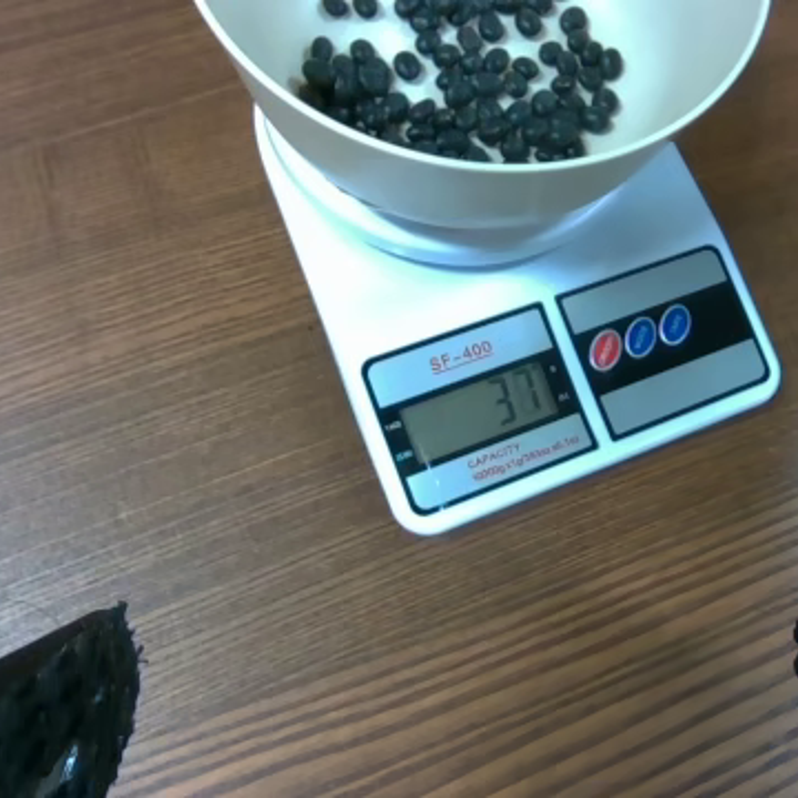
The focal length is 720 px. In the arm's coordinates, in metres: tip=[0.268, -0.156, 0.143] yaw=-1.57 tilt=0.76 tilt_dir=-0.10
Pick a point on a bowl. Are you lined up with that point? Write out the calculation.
Bowl: pixel (466, 202)
Going straight down, the gripper lands at: (440, 637)
Offset right in the image ≈ 0.001 m
Offset up in the image ≈ 0.112 m
Image right, in the arm's axes = (cos(yaw), sin(yaw)) = (cos(-1.57), sin(-1.57)) = (0.001, -1.000)
Image up, in the arm's axes = (-sin(yaw), cos(yaw)) = (1.000, 0.001)
Move = offset right · image right + offset up · image up = 0.001 · (0.001, -1.000) + 0.112 · (1.000, 0.001) = (0.112, -0.001) m
Goal = tip + move = (0.268, -0.156) + (0.112, -0.001) = (0.380, -0.157) m
Length of the move = √(0.112² + (-0.001)²) = 0.112 m
Lined up (within 0.02 m)? 0.112 ≥ 0.02, so no
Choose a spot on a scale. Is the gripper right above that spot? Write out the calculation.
Scale: pixel (508, 284)
Going straight down, the gripper lands at: (440, 637)
Offset right in the image ≈ 0.020 m
Offset up in the image ≈ 0.120 m
Image right, in the arm's axes = (cos(yaw), sin(yaw)) = (cos(-1.57), sin(-1.57)) = (0.001, -1.000)
Image up, in the arm's axes = (-sin(yaw), cos(yaw)) = (1.000, 0.001)
Move = offset right · image right + offset up · image up = 0.020 · (0.001, -1.000) + 0.120 · (1.000, 0.001) = (0.120, -0.020) m
Goal = tip + move = (0.268, -0.156) + (0.120, -0.020) = (0.388, -0.176) m
Length of the move = √(0.120² + (-0.020)²) = 0.122 m
Lined up (within 0.02 m)? 0.122 ≥ 0.02, so no
